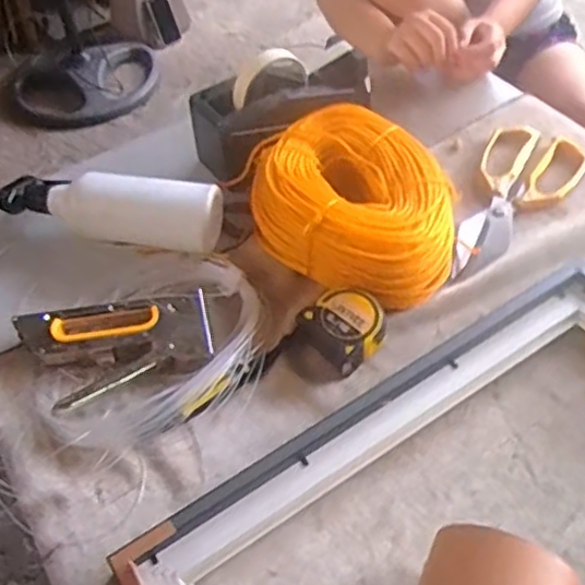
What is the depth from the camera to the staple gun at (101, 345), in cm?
62.0
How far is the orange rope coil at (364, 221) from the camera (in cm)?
68.8
